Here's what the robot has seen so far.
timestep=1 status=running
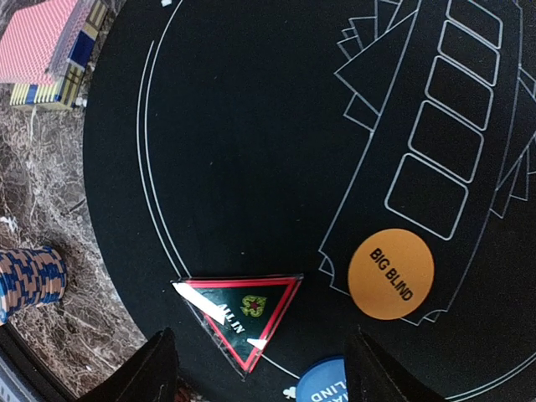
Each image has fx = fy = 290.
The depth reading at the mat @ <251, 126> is 0.15 meters.
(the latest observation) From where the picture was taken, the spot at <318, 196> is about 0.14 meters away.
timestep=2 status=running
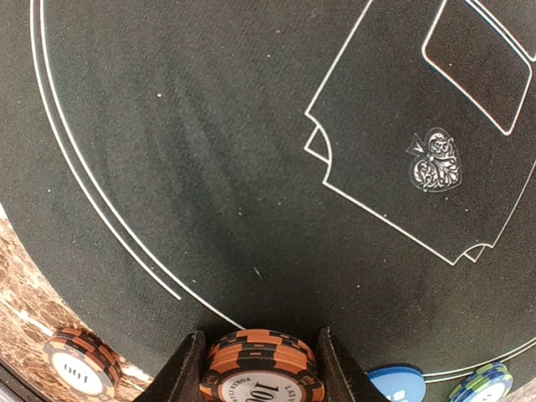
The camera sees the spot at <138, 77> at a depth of 0.07 meters.
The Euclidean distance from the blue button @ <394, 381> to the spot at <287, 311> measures 0.06 meters.
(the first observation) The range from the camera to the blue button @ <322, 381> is 0.14 meters.
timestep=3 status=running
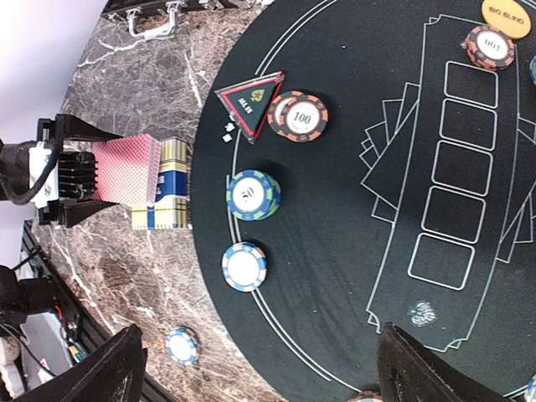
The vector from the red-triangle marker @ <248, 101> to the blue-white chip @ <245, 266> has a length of 0.15 meters.
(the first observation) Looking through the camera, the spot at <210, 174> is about 0.15 meters away.
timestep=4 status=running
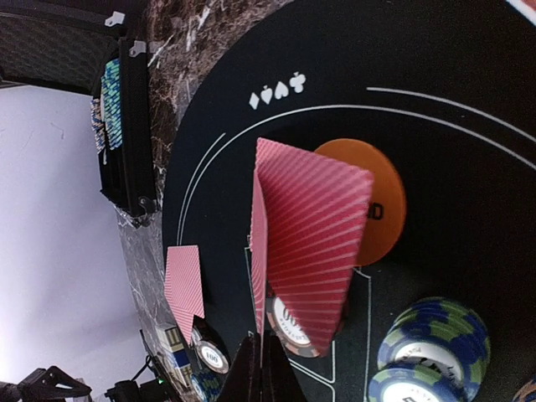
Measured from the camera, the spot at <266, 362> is 0.07 meters away.
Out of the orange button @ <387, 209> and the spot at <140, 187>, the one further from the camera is the spot at <140, 187>.
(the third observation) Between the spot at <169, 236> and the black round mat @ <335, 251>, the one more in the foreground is the black round mat @ <335, 251>.
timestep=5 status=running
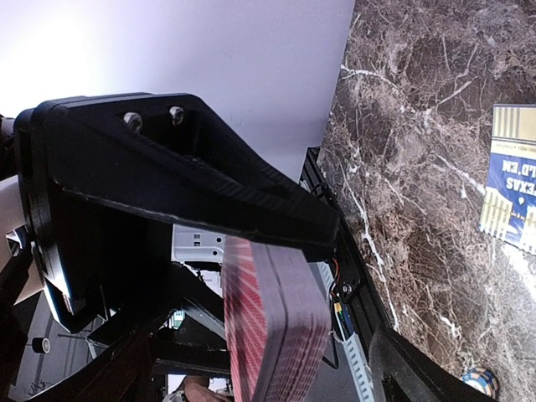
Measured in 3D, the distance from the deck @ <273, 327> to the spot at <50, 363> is 4.30 meters.
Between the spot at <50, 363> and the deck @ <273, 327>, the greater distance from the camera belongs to the spot at <50, 363>.
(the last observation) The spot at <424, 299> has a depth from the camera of 0.24 meters.
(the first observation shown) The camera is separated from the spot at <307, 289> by 0.14 meters.
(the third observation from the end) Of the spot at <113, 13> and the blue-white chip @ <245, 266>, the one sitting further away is the spot at <113, 13>.
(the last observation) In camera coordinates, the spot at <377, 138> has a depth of 0.33 meters.
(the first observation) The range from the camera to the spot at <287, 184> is 0.15 meters.
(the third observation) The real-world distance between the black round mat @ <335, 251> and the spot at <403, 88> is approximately 0.14 meters.
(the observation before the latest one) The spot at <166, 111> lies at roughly 0.25 meters from the camera.
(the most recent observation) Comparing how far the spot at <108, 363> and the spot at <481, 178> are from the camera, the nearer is the spot at <108, 363>.
